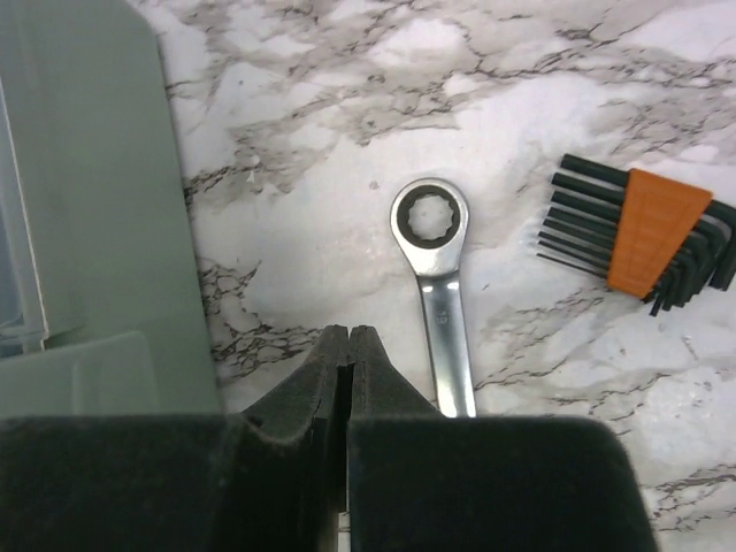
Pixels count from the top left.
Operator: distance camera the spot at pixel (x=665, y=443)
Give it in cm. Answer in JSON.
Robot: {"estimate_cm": 20}
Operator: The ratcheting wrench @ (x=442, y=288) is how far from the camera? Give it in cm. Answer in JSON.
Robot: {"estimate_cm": 21}
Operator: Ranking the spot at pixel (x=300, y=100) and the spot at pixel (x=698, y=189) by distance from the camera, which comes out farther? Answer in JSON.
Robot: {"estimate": "spot at pixel (x=300, y=100)"}
